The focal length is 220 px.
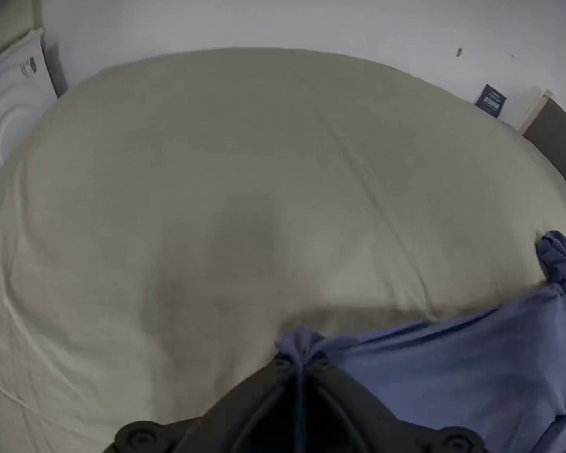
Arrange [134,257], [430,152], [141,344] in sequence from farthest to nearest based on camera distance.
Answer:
[430,152] > [134,257] > [141,344]

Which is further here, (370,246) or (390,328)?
(370,246)

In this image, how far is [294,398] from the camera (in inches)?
3.07

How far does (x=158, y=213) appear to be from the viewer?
0.183 m

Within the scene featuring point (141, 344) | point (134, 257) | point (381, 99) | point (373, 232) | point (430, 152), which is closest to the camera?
point (141, 344)

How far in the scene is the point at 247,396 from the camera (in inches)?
2.51

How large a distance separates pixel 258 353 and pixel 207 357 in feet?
0.115

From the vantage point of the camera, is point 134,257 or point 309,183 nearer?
point 134,257

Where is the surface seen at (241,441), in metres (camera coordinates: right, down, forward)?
(-0.014, 0.059, 0.042)

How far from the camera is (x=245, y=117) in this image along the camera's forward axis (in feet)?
0.895

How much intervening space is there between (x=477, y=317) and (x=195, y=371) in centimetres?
24.7

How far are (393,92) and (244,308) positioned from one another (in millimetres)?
537

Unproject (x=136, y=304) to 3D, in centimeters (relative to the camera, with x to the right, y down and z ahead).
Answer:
(-11.1, 5.4, 13.9)

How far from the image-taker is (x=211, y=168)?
21.5 centimetres

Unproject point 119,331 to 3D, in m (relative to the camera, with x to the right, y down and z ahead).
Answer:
(-0.125, 0.073, 0.127)

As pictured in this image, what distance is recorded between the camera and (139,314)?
0.136 m

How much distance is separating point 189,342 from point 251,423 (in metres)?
0.097

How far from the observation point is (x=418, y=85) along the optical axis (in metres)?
0.532

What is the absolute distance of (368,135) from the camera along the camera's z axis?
10.88 inches

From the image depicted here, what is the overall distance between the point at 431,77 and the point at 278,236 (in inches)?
38.88

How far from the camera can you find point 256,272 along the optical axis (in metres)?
0.160

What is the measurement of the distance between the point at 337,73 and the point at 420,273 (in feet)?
1.584
